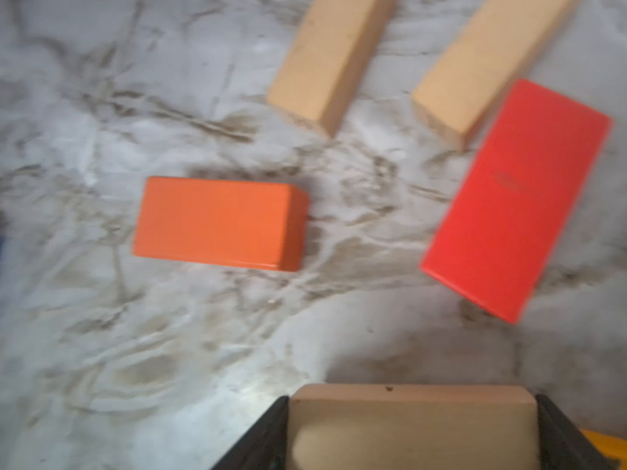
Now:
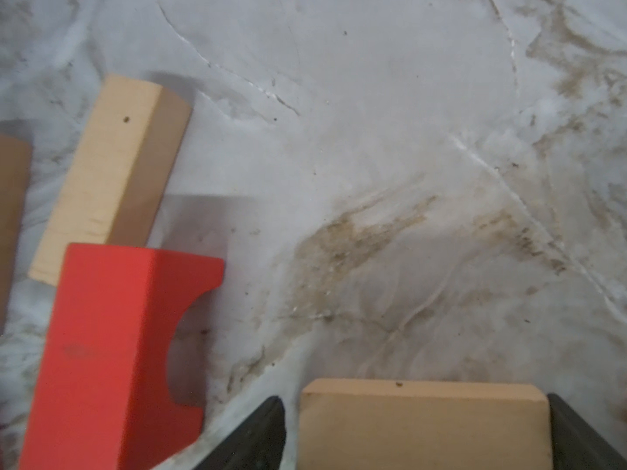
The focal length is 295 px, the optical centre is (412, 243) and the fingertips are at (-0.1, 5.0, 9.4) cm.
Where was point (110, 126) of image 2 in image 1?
out of view
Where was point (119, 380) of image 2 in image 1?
[542, 226]
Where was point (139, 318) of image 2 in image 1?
[577, 178]
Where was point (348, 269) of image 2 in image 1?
out of view
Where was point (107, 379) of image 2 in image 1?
[530, 221]
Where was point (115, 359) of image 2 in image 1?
[543, 206]
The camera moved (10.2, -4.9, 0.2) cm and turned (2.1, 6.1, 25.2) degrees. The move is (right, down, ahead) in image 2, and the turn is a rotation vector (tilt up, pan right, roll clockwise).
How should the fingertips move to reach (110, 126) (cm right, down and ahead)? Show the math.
Match in image 1: out of view, so can't triangulate
Depth by eye ≈ 11.0 cm
Right of the camera ≈ -11.3 cm
Down from the camera ≈ -4.1 cm
Offset = (right, down, depth) - fingertips = (-11.3, -4.1, 11.0) - (-0.1, 5.0, 9.4) = (-11.2, -9.1, 1.6) cm
Between the fingers? no
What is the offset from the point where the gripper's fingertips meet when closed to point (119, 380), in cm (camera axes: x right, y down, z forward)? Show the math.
Match in image 1: (542, 226)
Lens distortion: small
Without the rotation = (542, 226) rotated by (-2.1, -6.1, -25.2) degrees = (490, 192)
Shift in x = 490 - 119 = 371 px
Pixels from centre = 490 - 412 = 78 px
Depth = (focal length × move right - pixels from centre × move ahead) / shift = (295 × 10.2 - 78 × 0.2) / 371 = (3009 - 15.6) / 371 = 2993.4 / 371 = 8.1 cm
Right of the camera ≈ -8.1 cm
Down from the camera ≈ 3.5 cm
Offset = (right, down, depth) - fingertips = (-8.1, 3.5, 8.1) - (-0.1, 5.0, 9.4) = (-8.0, -1.5, -1.3) cm
Between the fingers? no
